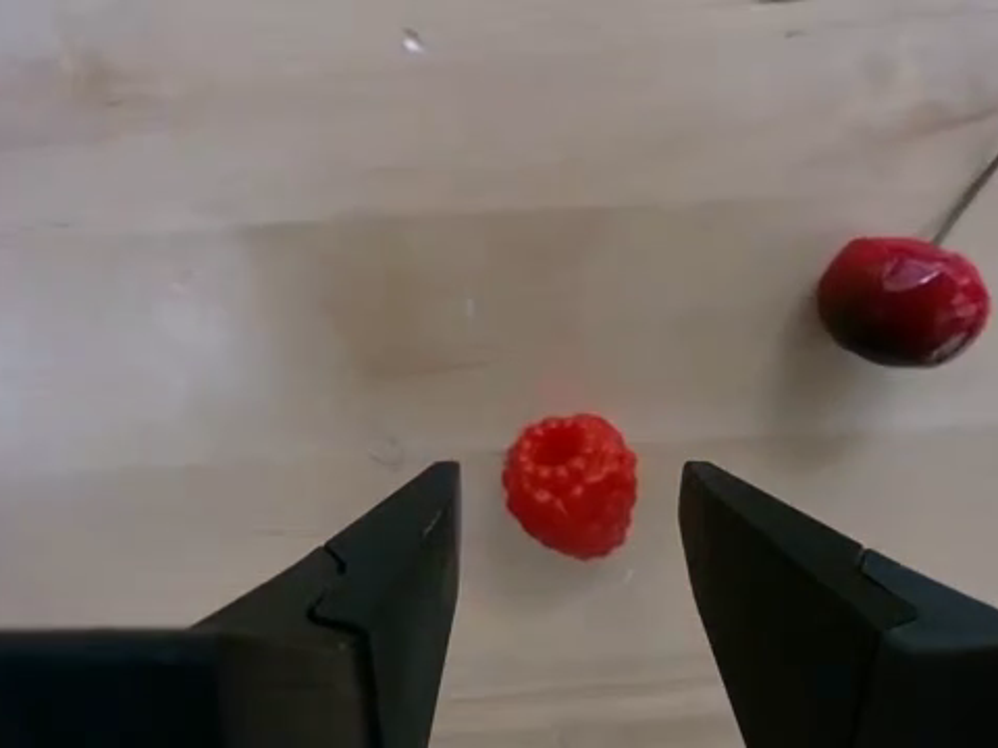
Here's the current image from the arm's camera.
Operator: Which way is the glossy red stemmed cherry, left or right of the gripper jaws?
Robot: Pretty sure it's right.
Operator: For the gripper to line up with the small bumpy red raspberry, what vertical move in the gripper's frame is needed, in centimetres?
Robot: Just 0.3 cm up.
